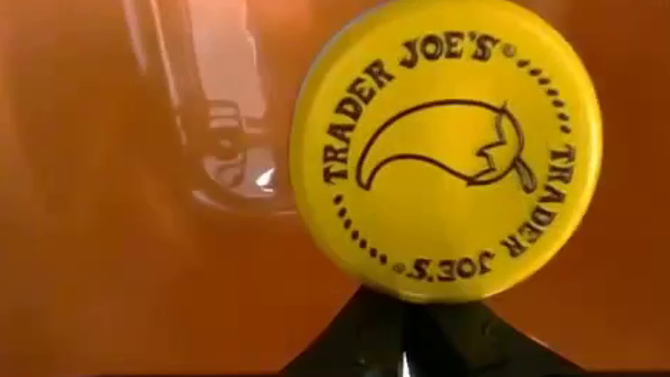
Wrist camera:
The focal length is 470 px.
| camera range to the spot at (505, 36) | 7.1 centimetres |
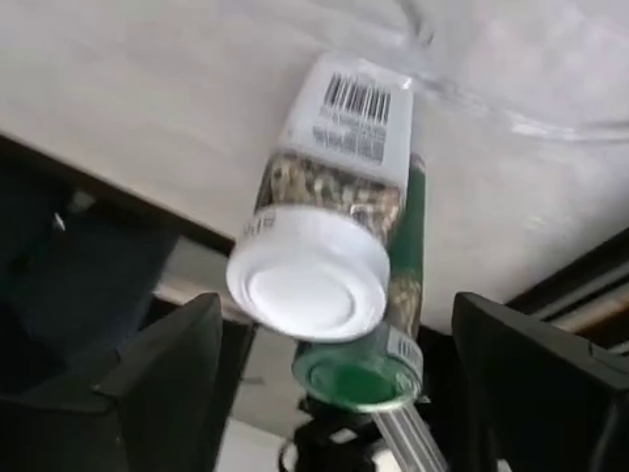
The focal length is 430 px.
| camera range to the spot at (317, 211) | 12.0 centimetres |
